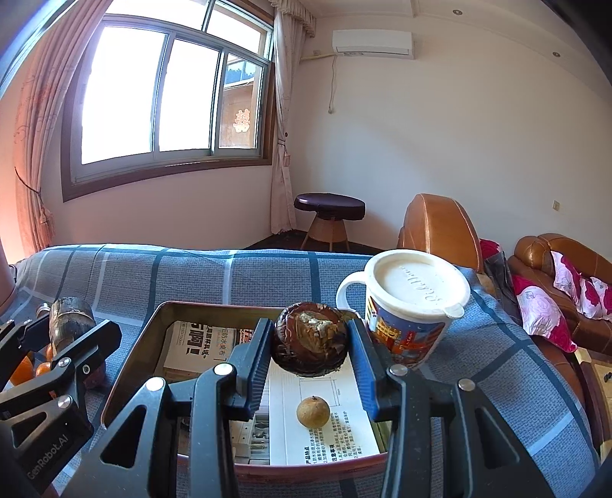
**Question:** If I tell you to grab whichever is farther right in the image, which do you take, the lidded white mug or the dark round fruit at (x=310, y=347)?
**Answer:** the lidded white mug

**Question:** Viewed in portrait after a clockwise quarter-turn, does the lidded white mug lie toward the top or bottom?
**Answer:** bottom

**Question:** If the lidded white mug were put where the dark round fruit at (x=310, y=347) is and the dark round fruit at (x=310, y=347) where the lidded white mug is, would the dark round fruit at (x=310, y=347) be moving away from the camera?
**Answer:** yes

